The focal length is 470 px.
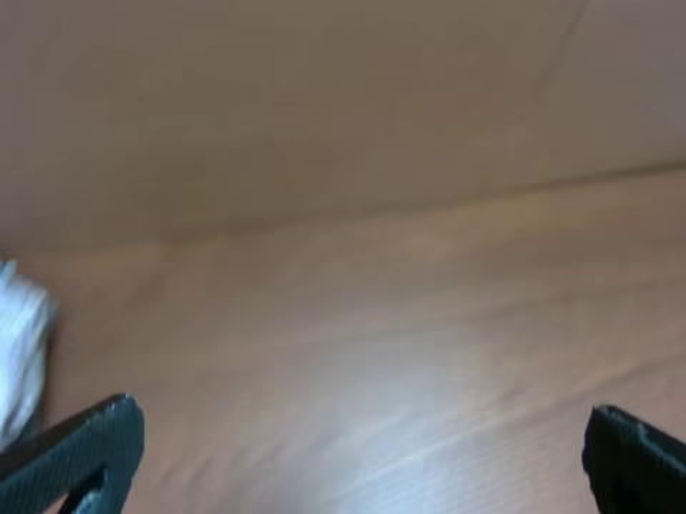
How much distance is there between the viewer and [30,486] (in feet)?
0.221

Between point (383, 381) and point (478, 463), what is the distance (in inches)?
4.46

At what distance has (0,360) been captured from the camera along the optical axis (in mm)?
372

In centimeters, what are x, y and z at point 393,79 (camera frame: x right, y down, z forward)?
(4.5, -15.8, 40.9)

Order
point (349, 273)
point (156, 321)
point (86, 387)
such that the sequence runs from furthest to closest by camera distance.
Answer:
point (349, 273)
point (156, 321)
point (86, 387)

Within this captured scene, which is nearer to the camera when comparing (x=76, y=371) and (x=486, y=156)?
(x=76, y=371)

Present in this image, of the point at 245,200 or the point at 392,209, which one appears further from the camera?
the point at 392,209

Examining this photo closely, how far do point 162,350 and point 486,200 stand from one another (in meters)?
0.424

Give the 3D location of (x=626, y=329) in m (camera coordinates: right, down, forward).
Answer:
(0.316, 0.080, 0.498)

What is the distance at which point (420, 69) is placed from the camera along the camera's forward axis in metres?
0.406

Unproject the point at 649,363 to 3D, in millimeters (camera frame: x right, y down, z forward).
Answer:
(328, 114, 476)

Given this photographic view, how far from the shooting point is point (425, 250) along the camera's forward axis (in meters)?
0.550

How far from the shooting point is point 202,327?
0.486m

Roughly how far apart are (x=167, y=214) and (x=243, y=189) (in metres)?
0.087

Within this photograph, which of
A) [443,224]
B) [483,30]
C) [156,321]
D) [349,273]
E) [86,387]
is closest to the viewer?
[483,30]

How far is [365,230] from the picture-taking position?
1.851 feet

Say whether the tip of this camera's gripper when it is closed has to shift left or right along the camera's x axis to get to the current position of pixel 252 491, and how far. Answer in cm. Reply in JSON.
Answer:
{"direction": "left", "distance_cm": 8.1}

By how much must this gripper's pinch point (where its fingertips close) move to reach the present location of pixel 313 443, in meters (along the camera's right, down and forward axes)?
(-0.030, 0.135, 0.327)

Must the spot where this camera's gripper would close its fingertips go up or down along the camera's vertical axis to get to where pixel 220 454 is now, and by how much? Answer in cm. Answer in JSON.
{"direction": "down", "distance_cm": 14.1}

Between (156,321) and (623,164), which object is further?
(623,164)

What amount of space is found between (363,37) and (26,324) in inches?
14.55

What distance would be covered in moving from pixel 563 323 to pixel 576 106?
9.37 inches

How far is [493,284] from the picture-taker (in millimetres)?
526

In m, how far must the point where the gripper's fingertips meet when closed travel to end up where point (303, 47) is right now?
0.338

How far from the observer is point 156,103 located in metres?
0.384

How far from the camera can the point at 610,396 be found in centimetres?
45.5

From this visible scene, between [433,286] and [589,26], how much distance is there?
294mm
